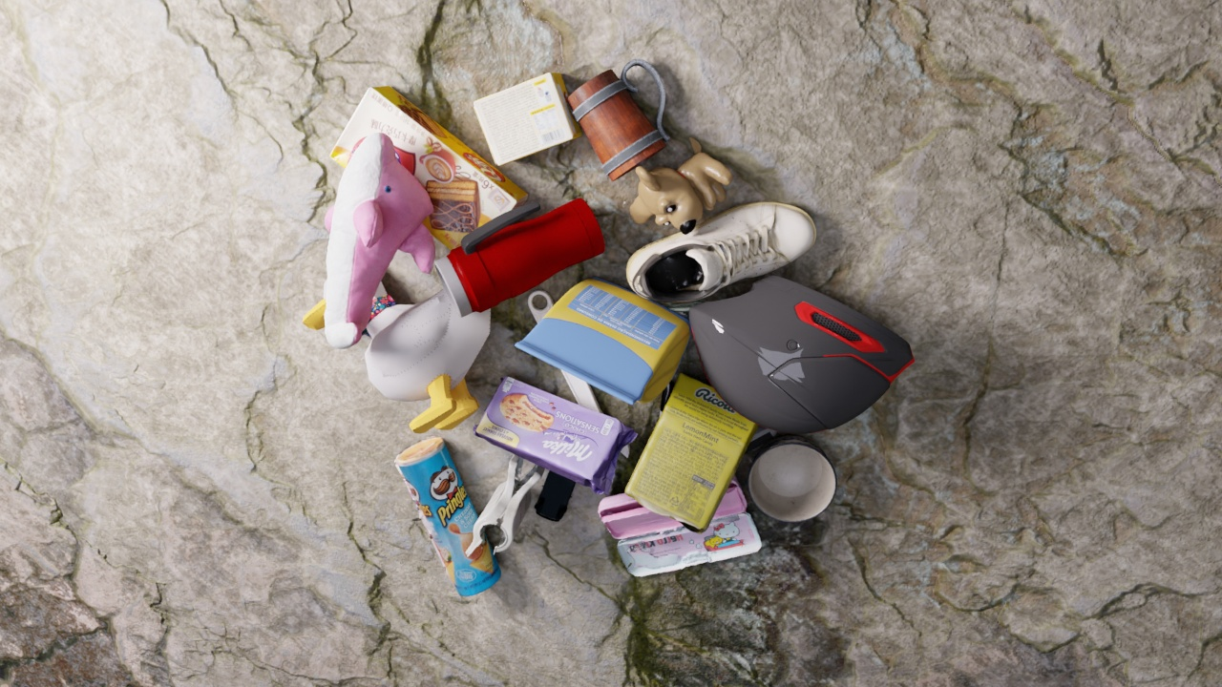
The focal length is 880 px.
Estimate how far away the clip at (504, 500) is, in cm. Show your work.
Opposite edges: (519, 457), (472, 557)
Actual size ~ 15.4 cm
Apparent size = sqrt((519 - 472)**2 + (557 - 457)**2) = 110 px
Distance from the camera = focal length * actual size / apparent size = 880 * 15.4 / 110 = 123.2 cm
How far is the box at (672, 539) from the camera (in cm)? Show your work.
Opposite edges: (606, 529), (747, 505)
Actual size ~ 20.0 cm
Apparent size = sqrt((747 - 606)**2 + (529 - 505)**2) = 143 px
Distance from the camera = focal length * actual size / apparent size = 880 * 20.0 / 143 = 123.1 cm
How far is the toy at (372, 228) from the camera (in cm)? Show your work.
Opposite edges: (363, 139), (359, 339)
Actual size ~ 24.4 cm
Apparent size = sqrt((363 - 359)**2 + (339 - 139)**2) = 200 px
Distance from the camera = focal length * actual size / apparent size = 880 * 24.4 / 200 = 107.4 cm
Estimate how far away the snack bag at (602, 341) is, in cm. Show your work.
Opposite edges: (527, 301), (678, 366)
Actual size ~ 20.0 cm
Apparent size = sqrt((678 - 527)**2 + (366 - 301)**2) = 164 px
Distance from the camera = focal length * actual size / apparent size = 880 * 20.0 / 164 = 107.3 cm
